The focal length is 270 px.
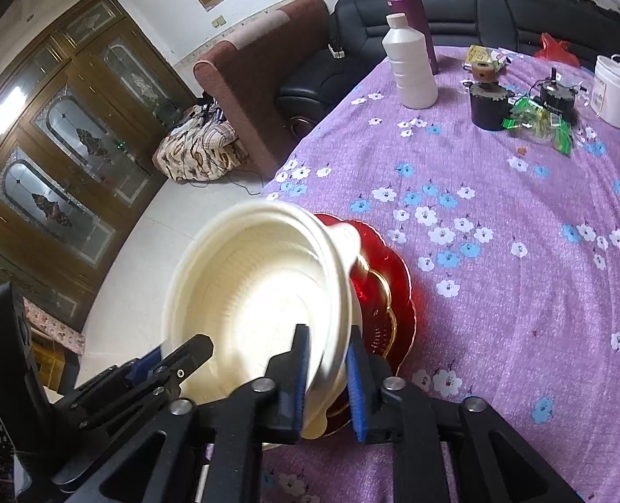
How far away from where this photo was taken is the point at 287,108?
4.179 feet

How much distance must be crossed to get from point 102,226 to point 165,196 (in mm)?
797

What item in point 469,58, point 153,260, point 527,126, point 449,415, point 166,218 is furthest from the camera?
point 166,218

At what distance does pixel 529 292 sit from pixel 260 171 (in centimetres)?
165.9

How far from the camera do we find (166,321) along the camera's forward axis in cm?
18.1

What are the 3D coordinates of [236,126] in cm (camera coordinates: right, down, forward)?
(-39.7, -67.7, 131.8)

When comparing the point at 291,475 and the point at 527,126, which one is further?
the point at 527,126

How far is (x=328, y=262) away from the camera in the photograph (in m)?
0.126

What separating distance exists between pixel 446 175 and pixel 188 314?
30.5 centimetres

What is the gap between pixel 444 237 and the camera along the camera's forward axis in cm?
24.9

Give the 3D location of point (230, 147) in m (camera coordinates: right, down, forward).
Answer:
(-0.468, -0.611, 1.468)

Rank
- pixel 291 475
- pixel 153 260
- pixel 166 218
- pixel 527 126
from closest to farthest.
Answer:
pixel 291 475 < pixel 527 126 < pixel 153 260 < pixel 166 218

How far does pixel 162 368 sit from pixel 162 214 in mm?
2612

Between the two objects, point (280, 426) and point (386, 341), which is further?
point (386, 341)

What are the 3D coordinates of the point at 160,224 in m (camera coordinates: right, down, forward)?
(-1.386, -0.259, 2.243)

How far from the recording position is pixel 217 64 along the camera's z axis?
0.949 metres

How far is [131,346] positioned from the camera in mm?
1635

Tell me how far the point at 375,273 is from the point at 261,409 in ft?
0.575

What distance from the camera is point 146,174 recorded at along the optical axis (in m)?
2.583

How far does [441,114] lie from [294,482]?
50.0 cm

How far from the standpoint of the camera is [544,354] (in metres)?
0.152

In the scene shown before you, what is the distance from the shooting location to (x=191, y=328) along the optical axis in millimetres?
190
